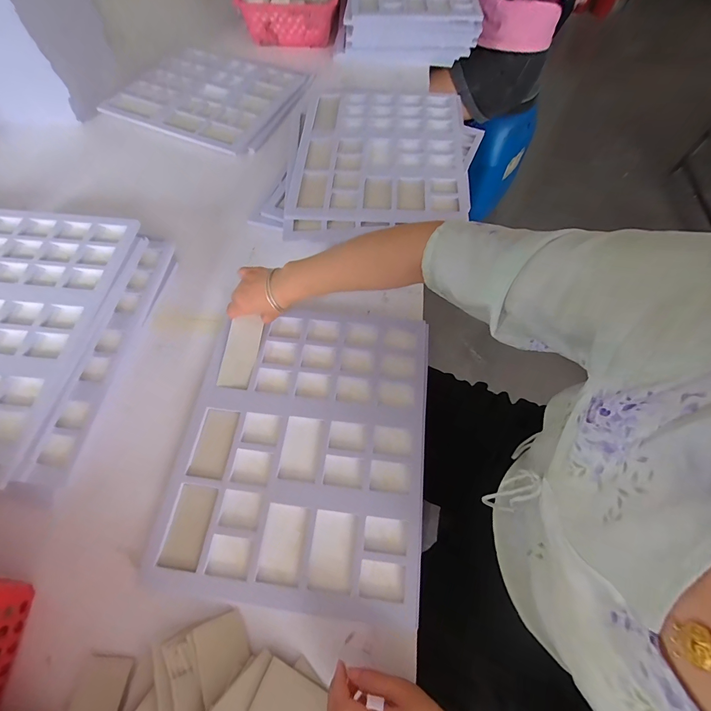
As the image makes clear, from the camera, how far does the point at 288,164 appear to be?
2.422 feet

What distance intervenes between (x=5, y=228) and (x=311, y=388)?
62.1 centimetres

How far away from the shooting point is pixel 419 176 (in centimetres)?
69.1

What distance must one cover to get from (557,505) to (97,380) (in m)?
0.618

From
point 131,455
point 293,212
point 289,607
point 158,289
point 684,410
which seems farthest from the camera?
point 293,212

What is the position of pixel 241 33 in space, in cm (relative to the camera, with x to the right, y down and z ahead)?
(-33.3, -94.2, 101.7)

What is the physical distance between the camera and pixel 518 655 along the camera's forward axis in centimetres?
42.6

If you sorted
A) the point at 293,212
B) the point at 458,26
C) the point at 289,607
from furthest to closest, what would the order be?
the point at 458,26 > the point at 293,212 > the point at 289,607

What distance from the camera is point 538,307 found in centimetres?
28.3

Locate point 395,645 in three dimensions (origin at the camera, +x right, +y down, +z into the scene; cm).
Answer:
(4.7, 34.2, 41.0)

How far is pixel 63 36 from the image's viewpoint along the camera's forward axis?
2.972ft

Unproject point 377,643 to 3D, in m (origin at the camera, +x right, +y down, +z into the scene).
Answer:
(0.026, 0.342, 0.413)

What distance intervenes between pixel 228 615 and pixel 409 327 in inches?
18.77

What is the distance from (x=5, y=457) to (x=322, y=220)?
0.591 meters

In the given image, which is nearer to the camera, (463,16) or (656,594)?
(656,594)

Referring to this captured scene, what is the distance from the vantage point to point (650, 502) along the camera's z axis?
0.221m

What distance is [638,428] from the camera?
0.237 meters

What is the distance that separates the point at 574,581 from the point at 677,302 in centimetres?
21.9

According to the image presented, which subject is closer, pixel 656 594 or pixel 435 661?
pixel 656 594

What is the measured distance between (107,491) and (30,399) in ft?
0.542

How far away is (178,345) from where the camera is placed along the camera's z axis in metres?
0.607

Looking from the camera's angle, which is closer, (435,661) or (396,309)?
(435,661)

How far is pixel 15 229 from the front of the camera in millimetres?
614
